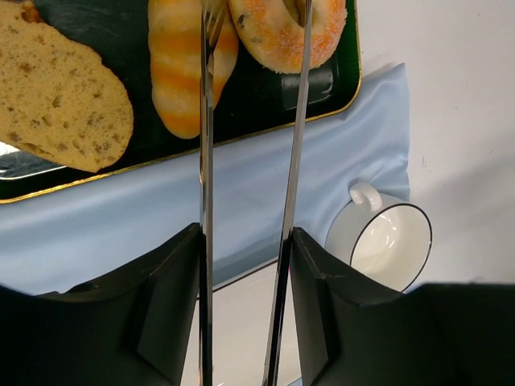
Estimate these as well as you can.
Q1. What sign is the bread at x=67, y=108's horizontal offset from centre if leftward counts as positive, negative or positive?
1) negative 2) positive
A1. 2)

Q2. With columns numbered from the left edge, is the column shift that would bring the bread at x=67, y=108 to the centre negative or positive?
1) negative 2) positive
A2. 2)

